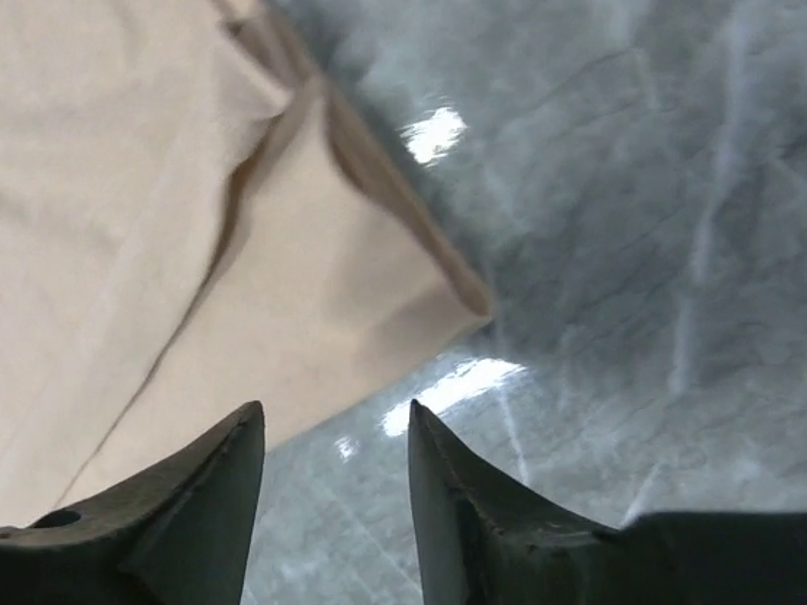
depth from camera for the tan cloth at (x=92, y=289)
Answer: 228 mm
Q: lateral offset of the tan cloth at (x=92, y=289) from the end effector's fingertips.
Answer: Left by 101 mm
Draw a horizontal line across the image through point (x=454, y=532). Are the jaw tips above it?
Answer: Yes
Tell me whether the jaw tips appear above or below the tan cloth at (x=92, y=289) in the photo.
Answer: Below
